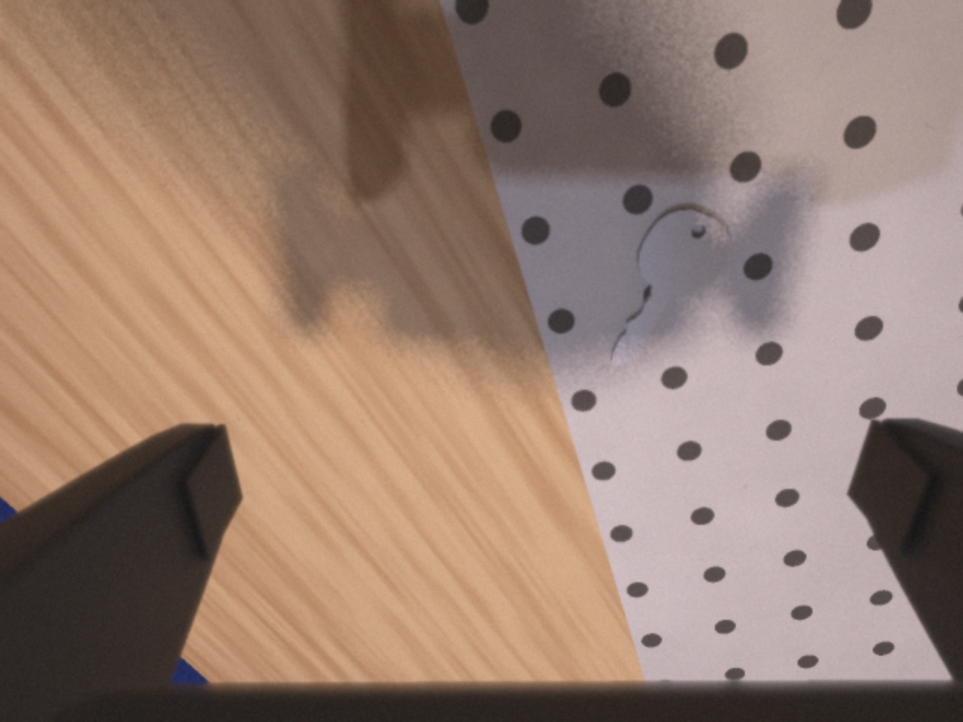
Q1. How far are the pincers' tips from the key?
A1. 9.3 centimetres.

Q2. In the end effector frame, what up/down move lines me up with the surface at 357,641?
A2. Down: 15.7 centimetres.

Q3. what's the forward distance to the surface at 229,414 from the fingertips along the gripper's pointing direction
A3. 8.8 centimetres.

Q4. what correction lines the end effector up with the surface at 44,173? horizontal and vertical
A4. Left: 13.4 centimetres, up: 3.2 centimetres.

